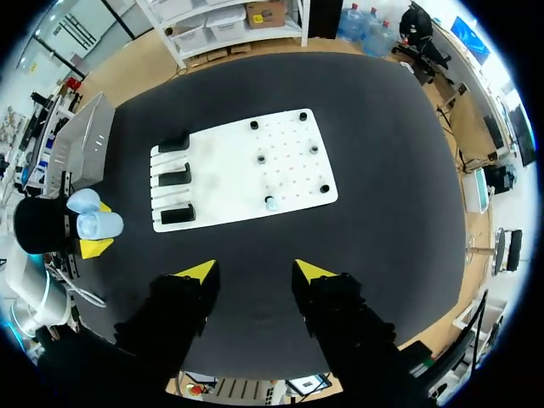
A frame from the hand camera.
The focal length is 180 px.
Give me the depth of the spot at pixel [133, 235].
271mm
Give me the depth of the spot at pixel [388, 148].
249mm
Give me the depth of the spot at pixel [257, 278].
243mm
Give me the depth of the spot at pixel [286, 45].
1180mm
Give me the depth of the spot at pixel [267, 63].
294mm
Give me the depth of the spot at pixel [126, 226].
275mm
